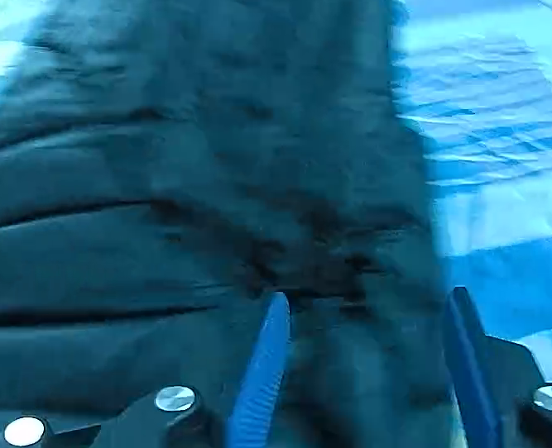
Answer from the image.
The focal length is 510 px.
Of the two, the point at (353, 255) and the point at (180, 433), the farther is the point at (353, 255).
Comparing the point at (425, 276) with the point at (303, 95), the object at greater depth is the point at (303, 95).
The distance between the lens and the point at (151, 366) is 228 millimeters.
